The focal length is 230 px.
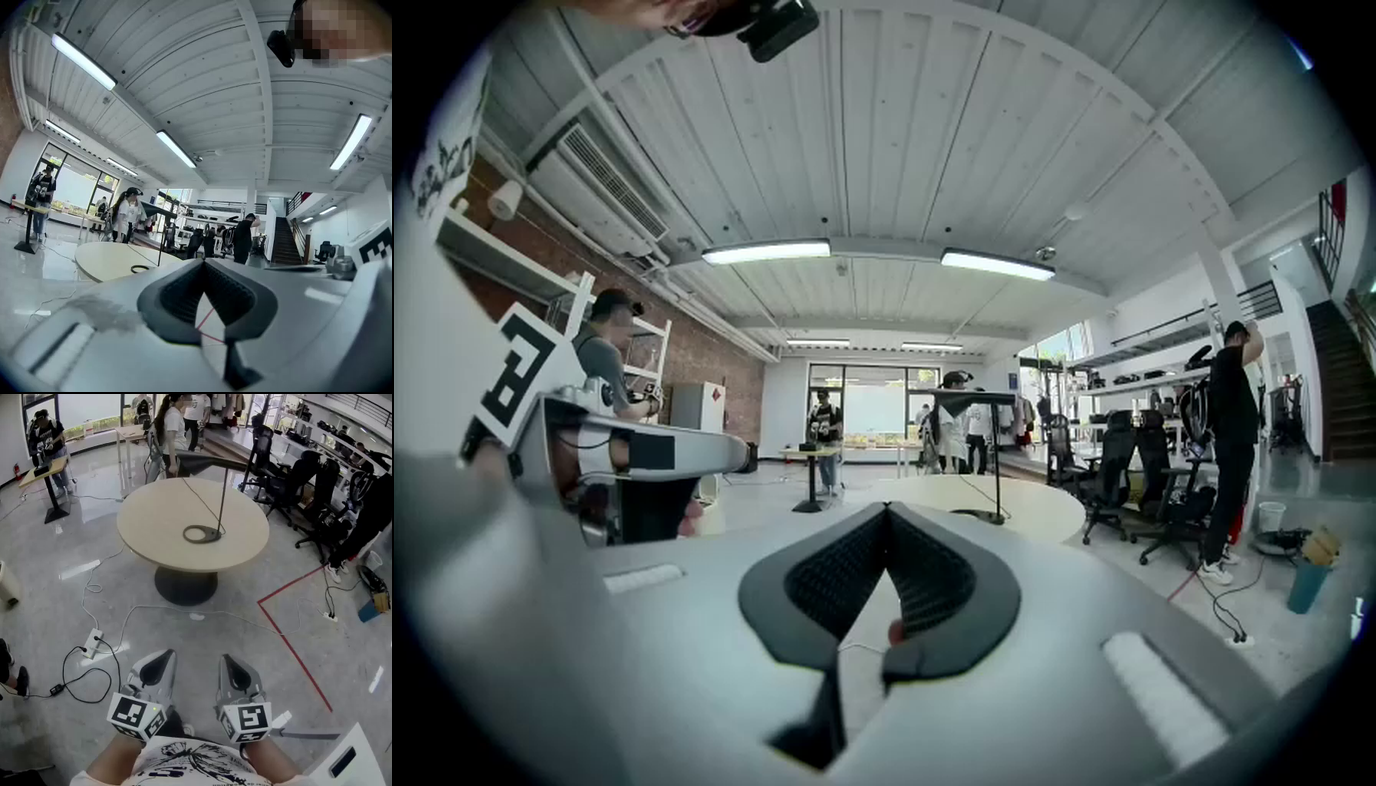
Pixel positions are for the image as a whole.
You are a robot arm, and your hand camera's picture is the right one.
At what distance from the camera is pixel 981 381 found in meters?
4.325

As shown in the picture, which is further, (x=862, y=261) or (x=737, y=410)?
(x=737, y=410)

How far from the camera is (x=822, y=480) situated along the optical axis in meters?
2.588

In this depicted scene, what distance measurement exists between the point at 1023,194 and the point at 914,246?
909 millimetres

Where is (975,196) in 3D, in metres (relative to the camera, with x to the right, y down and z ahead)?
(0.585, -1.327, 1.239)

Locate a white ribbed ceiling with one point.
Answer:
(901,139)

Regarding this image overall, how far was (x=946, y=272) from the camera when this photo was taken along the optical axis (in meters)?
2.150

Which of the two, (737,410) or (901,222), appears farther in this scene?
(737,410)

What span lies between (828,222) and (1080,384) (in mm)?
2985

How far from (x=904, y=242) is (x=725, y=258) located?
4.616 feet

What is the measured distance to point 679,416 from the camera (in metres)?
2.050

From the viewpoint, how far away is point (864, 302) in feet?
9.136

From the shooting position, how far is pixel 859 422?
418.9 centimetres

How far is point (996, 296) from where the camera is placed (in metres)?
2.497

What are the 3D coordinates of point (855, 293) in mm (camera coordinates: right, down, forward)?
(-403, -1162, 2567)

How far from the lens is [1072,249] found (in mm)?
1543

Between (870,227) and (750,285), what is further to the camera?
(750,285)

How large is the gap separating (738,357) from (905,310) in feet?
9.669
